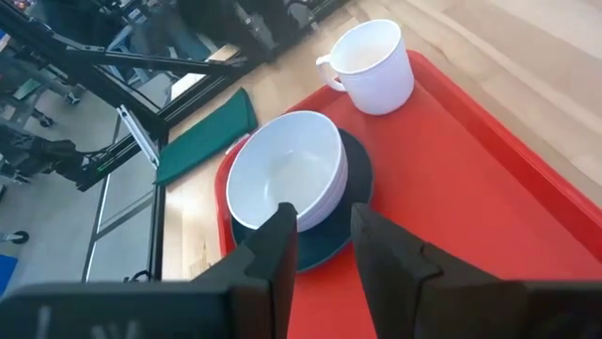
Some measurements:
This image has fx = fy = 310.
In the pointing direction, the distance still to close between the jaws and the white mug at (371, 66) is 26.1 cm.
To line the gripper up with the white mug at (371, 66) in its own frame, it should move 6.7 cm to the right and 4.4 cm up.
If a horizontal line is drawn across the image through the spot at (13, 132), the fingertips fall below it.
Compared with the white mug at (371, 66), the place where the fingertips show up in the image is lower.
